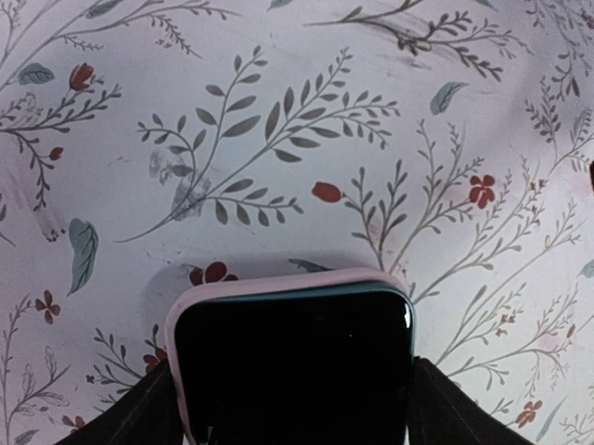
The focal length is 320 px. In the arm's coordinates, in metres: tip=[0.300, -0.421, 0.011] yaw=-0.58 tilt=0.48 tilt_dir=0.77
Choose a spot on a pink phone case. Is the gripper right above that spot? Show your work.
Pink phone case: pixel (205, 292)
Where the gripper would land: (295, 378)
Gap right in the picture ~ -0.026 m
Gap up in the picture ~ 0.031 m
Picture right, in the arm's axes = (cos(yaw), sin(yaw)) = (cos(-0.58), sin(-0.58)) = (0.836, -0.548)
Picture up, in the arm's axes = (-sin(yaw), cos(yaw)) = (0.548, 0.836)
Move = gap right * picture right + gap up * picture up = -0.026 * (0.836, -0.548) + 0.031 * (0.548, 0.836) = (-0.005, 0.040) m
Target = tip + move = (0.300, -0.421) + (-0.005, 0.040) = (0.295, -0.381) m
Distance to move = sqrt((-0.005)**2 + 0.040**2) = 0.040 m
Lined up (within 0.02 m)? 0.040 >= 0.02, so no
